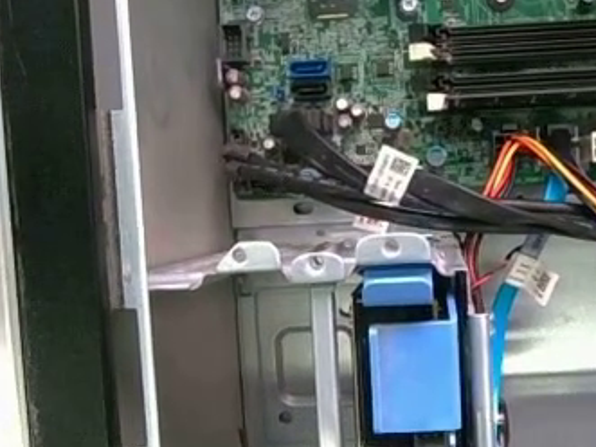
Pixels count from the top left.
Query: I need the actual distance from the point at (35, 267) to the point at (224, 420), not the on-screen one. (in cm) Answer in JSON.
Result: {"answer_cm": 15.5}
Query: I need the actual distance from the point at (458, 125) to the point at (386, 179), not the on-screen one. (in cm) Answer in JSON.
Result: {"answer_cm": 7.6}
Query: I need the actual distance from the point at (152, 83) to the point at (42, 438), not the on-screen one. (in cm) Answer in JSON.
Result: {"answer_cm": 11.1}
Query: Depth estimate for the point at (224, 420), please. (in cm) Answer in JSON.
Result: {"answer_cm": 29.8}
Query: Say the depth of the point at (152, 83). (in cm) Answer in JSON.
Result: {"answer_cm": 22.9}
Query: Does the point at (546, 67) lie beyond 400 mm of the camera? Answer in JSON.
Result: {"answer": false}
